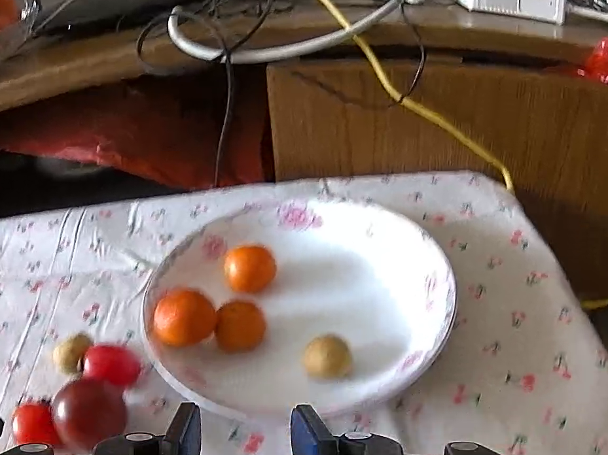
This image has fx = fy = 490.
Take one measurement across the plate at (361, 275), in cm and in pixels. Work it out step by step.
Real size ≈ 18.0 cm
Edges: (140, 325), (455, 291)
Apparent size = √((455 − 140)² + (325 − 291)²) = 317 px
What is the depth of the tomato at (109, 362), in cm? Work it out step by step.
Real size ≈ 3.4 cm
Edges: (84, 355), (140, 372)
Apparent size = √((140 − 84)² + (372 − 355)²) = 59 px
Depth = focal length × real size ÷ apparent size = 490 × 3.4 ÷ 59 = 28.2 cm
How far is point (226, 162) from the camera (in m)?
0.53
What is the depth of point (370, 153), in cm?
39.0
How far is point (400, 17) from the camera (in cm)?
32.6
